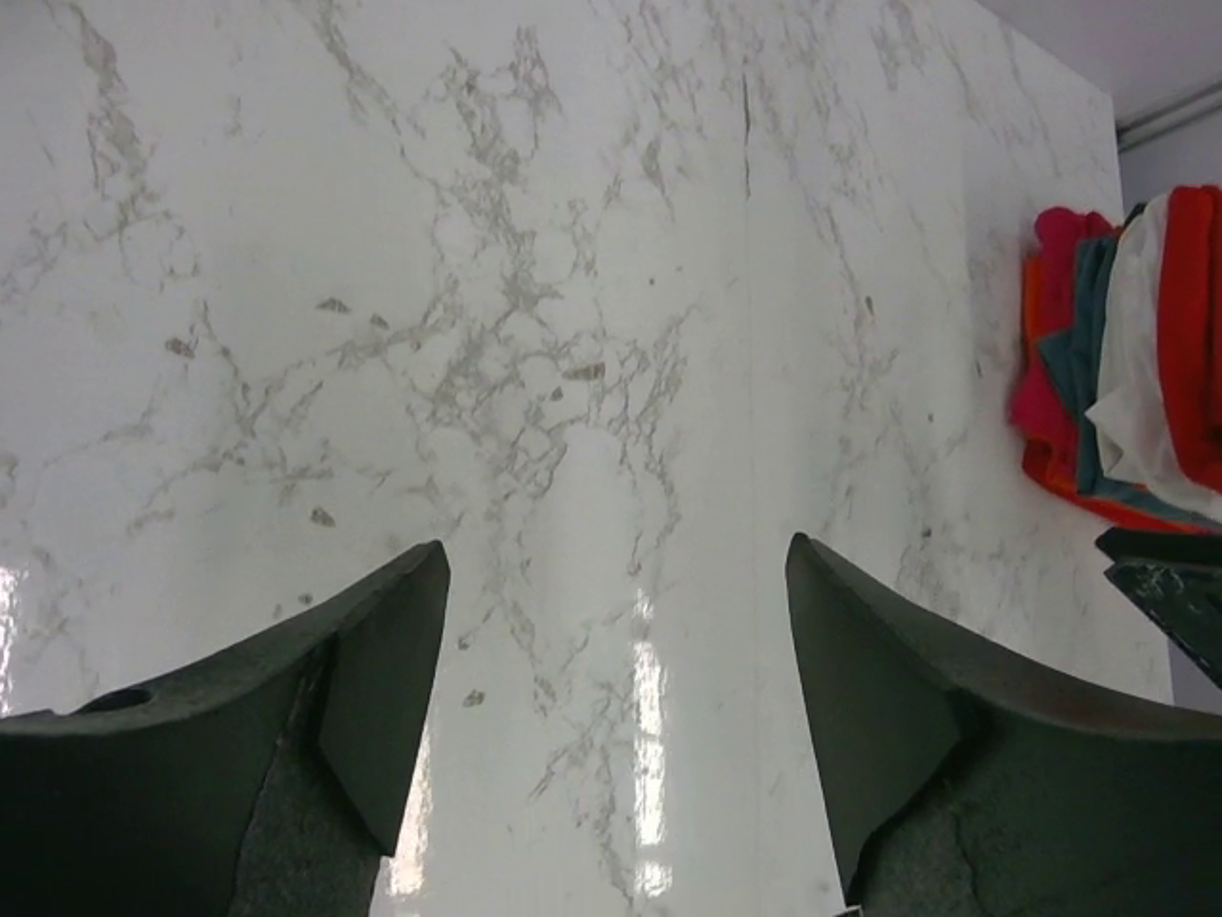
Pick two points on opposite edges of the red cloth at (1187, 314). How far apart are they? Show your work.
Actual span ≈ 19.5 cm
Edges: (1184, 187), (1191, 480)
Span in the image = sqrt((1191 - 1184)^2 + (480 - 187)^2) = 293 px
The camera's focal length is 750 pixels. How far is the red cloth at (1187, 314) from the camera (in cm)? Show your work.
Distance = focal length * actual span / span in the image = 750 * 19.5 / 293 = 49.9 cm
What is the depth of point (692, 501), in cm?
41.5
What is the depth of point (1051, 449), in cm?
58.2
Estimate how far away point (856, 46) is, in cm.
55.1
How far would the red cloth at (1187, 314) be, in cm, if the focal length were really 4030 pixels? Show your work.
Distance = focal length * actual span / span in the image = 4030 * 19.5 / 293 = 268.2 cm
